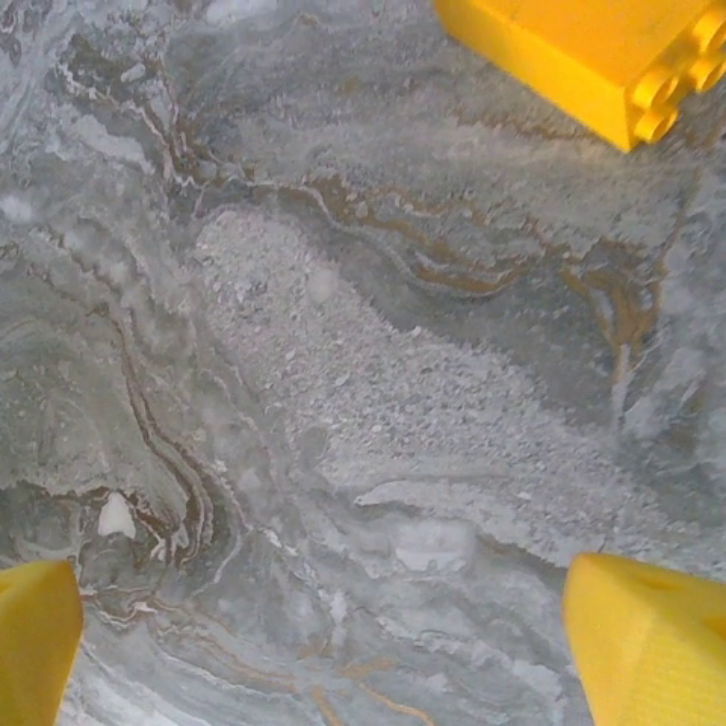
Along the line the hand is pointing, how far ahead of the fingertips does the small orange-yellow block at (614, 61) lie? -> Looks like 8.5 cm.
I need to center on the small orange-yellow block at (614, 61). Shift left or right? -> That's right.
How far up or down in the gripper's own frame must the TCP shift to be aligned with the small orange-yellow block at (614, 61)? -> You'd move 7.8 cm up.
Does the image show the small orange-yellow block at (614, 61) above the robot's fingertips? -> Yes.
